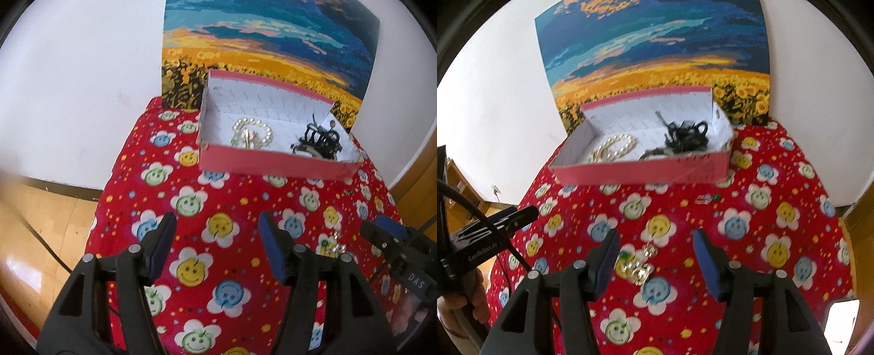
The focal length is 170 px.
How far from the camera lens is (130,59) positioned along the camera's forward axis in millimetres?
272

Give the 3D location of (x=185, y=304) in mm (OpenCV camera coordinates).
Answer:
(-27, 117, 115)

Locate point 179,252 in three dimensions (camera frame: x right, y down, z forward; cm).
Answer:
(-3.6, 7.6, 14.8)

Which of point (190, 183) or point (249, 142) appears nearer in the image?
point (190, 183)

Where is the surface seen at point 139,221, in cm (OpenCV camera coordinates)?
(-8.2, 5.1, 16.1)

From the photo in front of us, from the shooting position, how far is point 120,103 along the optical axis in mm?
350

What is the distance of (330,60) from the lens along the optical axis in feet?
0.75

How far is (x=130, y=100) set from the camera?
1.141 feet

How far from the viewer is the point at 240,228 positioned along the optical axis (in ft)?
0.56

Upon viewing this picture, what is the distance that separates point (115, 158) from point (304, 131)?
1.807 ft

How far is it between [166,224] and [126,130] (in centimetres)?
41.3

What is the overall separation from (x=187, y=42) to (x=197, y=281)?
13.73 inches

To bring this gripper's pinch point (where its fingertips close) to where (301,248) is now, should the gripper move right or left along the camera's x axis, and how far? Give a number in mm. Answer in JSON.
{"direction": "right", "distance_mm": 44}

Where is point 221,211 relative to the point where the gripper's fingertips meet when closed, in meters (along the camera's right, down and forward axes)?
(0.006, 0.006, 0.052)

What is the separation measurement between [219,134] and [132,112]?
26.3cm

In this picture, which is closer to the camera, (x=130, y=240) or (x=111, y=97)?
(x=130, y=240)

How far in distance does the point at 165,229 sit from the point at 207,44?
0.981 feet

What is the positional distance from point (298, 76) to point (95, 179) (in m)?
0.76

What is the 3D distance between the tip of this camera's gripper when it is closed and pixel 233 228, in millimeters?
49

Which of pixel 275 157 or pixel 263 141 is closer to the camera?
pixel 275 157

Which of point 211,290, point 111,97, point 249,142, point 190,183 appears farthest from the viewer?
point 111,97

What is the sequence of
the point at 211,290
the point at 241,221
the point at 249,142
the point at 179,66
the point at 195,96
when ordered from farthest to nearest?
the point at 195,96
the point at 179,66
the point at 249,142
the point at 241,221
the point at 211,290

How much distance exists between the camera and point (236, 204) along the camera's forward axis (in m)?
0.19

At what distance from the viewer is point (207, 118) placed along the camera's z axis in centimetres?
29.8

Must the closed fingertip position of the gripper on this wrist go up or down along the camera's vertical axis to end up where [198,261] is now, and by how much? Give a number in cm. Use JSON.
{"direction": "down", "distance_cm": 4.8}

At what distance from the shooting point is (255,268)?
0.14 meters

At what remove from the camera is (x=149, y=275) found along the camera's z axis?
0.06 meters
